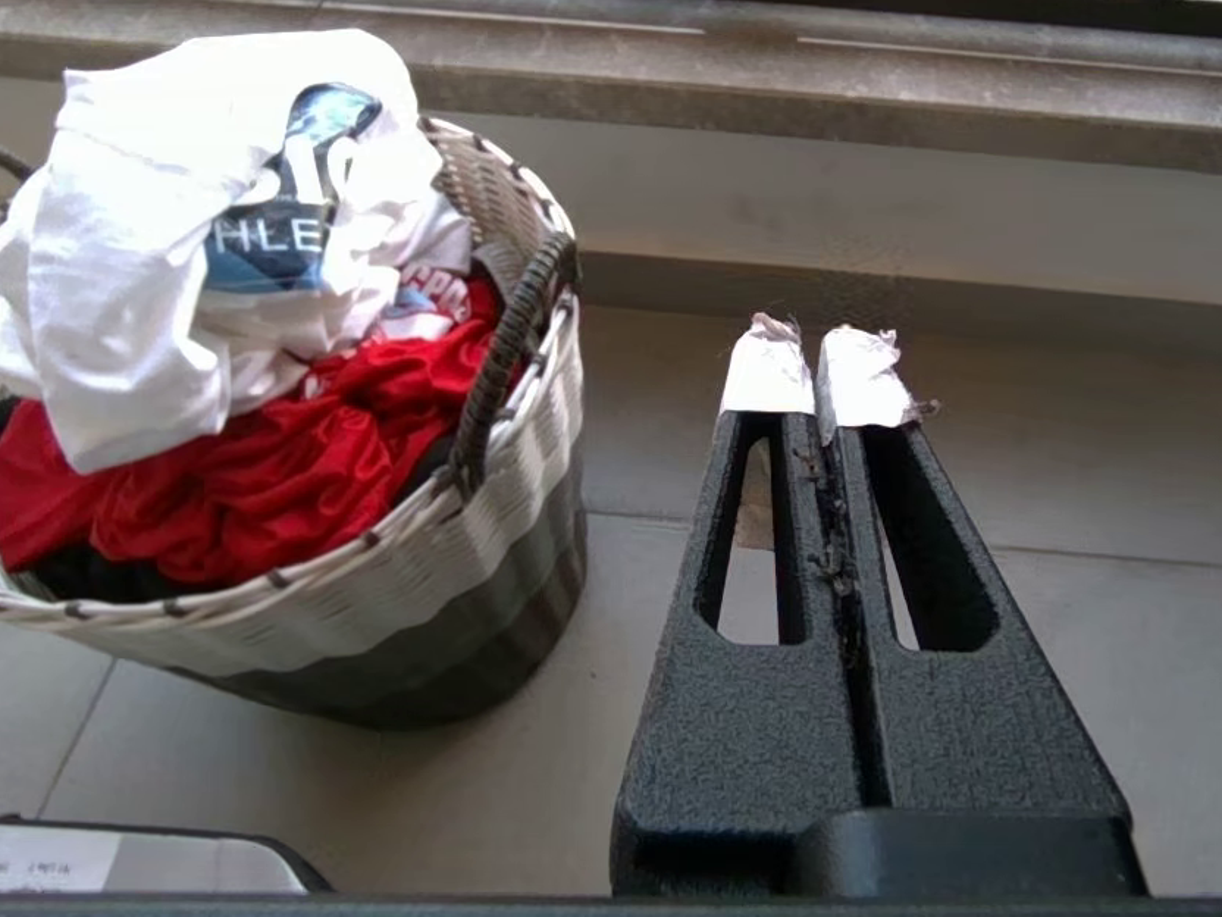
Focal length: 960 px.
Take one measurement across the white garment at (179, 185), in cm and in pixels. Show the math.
True size ≈ 15.8 cm
Endpoints: (131, 66), (267, 401)
Apparent size = √((267 - 131)² + (401 - 66)²) = 362 px
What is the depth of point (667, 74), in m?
0.760
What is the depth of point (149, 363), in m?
0.380
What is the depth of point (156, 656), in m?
0.466
